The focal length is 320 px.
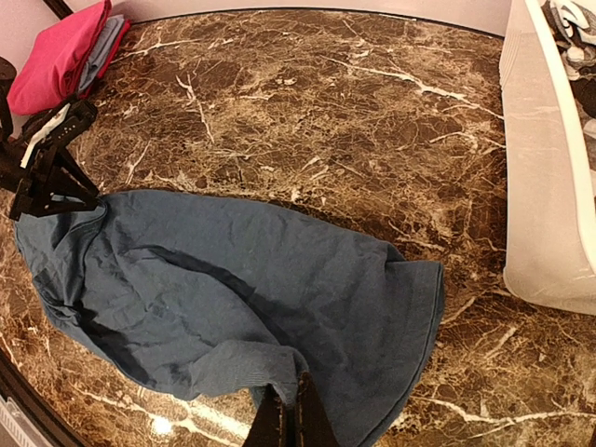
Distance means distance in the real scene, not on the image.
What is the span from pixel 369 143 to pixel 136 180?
0.298m

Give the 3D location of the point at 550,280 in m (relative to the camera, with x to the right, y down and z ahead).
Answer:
(0.187, 0.040, 0.173)

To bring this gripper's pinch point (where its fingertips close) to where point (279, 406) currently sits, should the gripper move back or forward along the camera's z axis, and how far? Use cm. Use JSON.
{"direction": "back", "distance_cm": 2.1}

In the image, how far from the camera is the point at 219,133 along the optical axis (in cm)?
38.2

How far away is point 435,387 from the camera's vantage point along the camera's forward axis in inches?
9.40

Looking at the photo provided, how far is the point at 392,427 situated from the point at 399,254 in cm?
16.0

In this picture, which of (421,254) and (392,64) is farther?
(392,64)

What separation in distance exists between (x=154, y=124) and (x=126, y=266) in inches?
8.48

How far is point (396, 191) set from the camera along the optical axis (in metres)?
0.308

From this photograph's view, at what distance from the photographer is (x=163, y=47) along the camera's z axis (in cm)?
48.9

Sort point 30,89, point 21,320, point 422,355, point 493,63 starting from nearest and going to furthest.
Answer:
point 422,355
point 493,63
point 21,320
point 30,89

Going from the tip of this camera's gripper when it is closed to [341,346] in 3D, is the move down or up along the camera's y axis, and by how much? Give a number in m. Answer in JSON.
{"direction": "down", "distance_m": 0.052}

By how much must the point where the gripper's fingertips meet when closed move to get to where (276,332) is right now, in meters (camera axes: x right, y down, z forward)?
(-0.012, 0.045, 0.180)

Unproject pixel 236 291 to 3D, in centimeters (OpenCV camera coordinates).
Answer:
(-5.1, 6.4, 29.6)

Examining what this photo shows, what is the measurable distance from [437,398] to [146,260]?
0.318 m

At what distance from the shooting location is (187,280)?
29.4 cm

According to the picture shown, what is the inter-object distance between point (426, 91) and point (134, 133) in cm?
40.6

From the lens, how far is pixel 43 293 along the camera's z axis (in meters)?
0.330

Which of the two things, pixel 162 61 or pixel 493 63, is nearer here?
pixel 493 63

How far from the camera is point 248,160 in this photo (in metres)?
0.358

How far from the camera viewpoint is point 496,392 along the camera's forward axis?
8.72 inches

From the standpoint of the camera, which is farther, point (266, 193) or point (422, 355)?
point (266, 193)

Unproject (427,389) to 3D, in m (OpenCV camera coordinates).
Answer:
(0.123, 0.147, 0.240)

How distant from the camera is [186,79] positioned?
0.436 meters

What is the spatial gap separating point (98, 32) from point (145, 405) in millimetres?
629

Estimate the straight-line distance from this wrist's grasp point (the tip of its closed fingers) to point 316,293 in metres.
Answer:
0.184

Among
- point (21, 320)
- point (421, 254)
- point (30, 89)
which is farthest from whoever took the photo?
point (30, 89)
